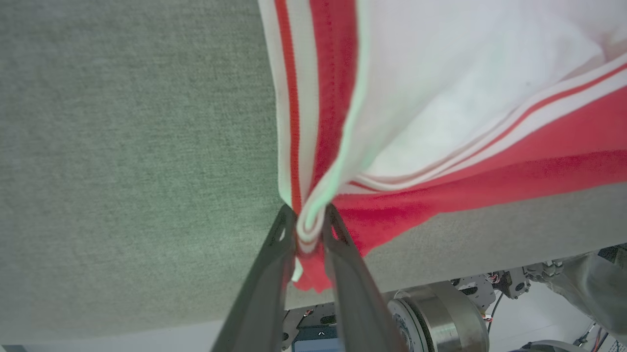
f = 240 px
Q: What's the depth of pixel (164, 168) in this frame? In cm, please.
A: about 11.5 cm
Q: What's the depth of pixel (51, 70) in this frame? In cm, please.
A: about 9.4 cm
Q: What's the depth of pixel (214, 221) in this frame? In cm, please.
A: about 13.1 cm
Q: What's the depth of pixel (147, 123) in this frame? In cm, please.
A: about 10.5 cm
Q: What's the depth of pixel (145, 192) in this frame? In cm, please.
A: about 12.0 cm
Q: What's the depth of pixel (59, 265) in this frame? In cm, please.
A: about 13.2 cm
